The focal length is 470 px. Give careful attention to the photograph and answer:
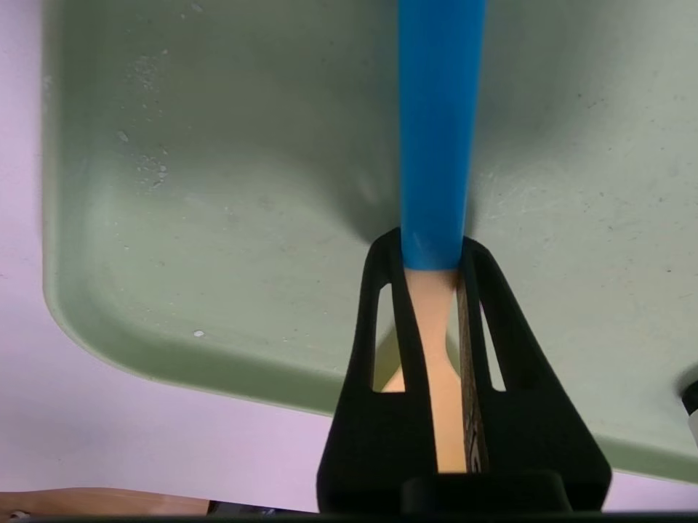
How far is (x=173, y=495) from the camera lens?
0.245 metres

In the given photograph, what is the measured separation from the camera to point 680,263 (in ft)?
0.399

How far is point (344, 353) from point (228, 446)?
3.41 inches

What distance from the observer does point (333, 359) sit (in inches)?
6.17

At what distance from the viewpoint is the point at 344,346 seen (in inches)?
5.96

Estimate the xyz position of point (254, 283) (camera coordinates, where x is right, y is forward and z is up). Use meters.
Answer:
(-0.026, 0.132, -0.006)

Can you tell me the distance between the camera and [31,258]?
13.0 cm

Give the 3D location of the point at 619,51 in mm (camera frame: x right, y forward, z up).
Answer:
(52, 84, 40)

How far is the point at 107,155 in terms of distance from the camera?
10.5 centimetres

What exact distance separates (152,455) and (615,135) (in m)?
0.216

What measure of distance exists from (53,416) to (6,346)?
0.045 meters

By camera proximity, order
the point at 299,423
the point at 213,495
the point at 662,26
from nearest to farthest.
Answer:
the point at 662,26
the point at 299,423
the point at 213,495

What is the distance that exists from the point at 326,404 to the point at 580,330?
0.090m

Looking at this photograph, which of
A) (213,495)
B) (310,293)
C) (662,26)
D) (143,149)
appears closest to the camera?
(662,26)

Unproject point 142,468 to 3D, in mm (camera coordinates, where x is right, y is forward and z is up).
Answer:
(-94, 222, -95)

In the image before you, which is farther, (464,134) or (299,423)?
(299,423)

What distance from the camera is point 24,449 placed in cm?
21.0

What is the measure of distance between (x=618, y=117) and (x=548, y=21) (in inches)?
1.07

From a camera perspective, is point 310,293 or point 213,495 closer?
point 310,293

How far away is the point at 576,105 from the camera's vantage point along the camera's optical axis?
0.092 m

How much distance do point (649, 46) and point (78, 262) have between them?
5.47 inches

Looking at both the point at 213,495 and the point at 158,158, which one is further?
the point at 213,495

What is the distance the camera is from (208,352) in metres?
0.154
